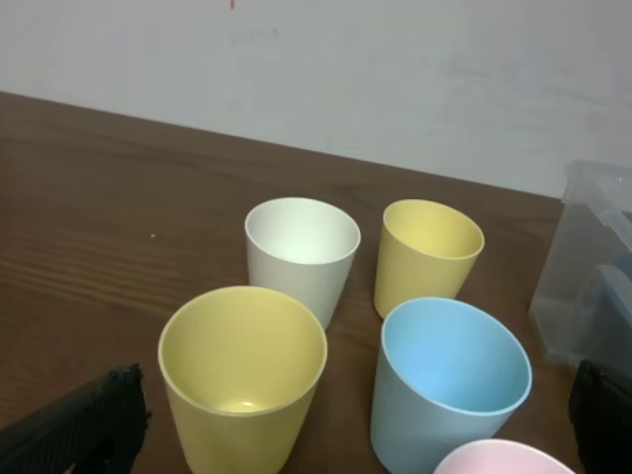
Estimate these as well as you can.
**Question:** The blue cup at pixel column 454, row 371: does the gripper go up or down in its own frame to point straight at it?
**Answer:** Down

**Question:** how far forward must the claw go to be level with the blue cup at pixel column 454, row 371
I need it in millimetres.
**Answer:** 134 mm

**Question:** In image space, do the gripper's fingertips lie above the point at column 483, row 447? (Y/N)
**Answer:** Y

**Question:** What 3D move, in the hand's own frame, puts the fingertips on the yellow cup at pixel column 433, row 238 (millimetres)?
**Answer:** 68 mm right; 93 mm down; 247 mm forward

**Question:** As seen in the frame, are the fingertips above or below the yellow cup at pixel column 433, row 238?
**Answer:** Below

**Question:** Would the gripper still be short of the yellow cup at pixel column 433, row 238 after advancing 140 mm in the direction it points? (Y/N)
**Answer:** Y

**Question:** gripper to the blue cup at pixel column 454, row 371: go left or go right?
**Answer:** Right

